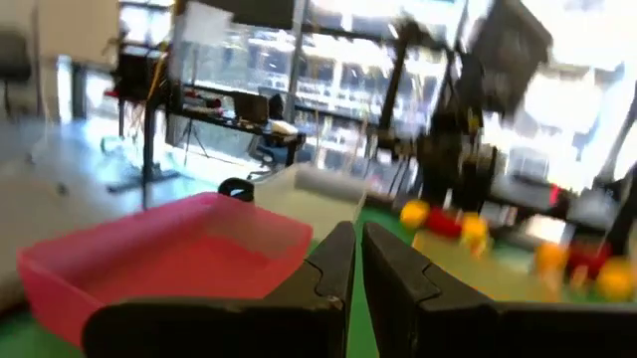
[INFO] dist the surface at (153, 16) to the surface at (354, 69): 1.6 metres
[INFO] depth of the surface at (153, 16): 2.4 metres
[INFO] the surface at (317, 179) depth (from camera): 0.8 metres
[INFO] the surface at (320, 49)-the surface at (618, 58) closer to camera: the surface at (618, 58)
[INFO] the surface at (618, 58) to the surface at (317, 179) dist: 2.4 metres
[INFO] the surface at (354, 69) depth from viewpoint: 2.8 metres
